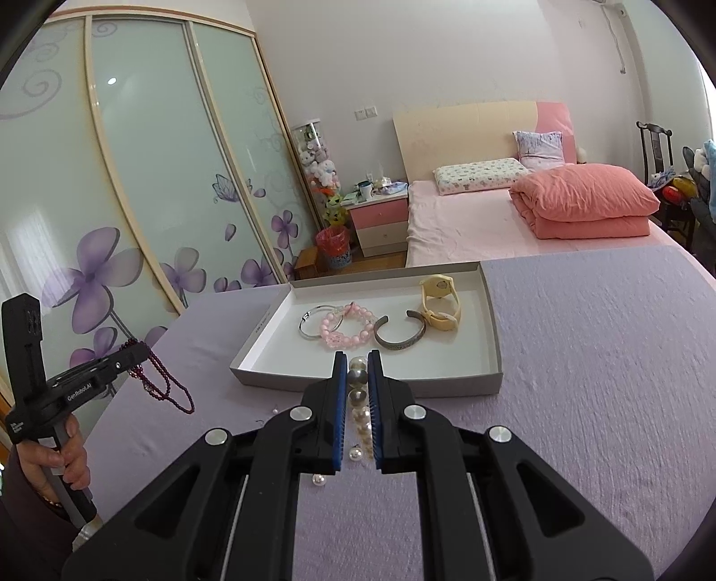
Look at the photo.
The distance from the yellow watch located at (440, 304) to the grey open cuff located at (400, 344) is 9 cm.
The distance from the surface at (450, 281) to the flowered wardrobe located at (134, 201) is 123 cm.
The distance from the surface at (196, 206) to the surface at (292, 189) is 102 cm.
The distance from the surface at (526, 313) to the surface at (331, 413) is 32 cm.
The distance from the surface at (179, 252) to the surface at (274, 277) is 76 cm.
